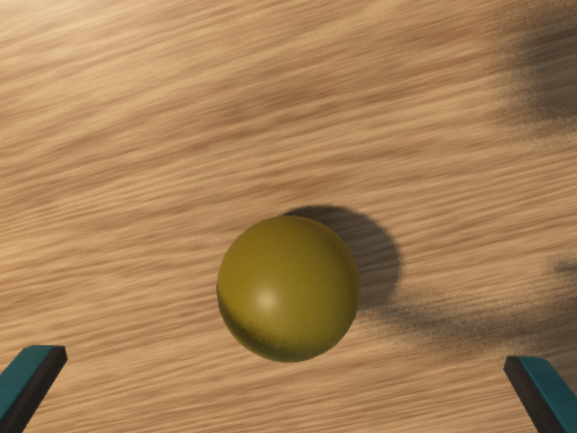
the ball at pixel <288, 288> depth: 0.117 m
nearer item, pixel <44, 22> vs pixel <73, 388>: pixel <44, 22>
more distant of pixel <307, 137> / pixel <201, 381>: pixel <201, 381>
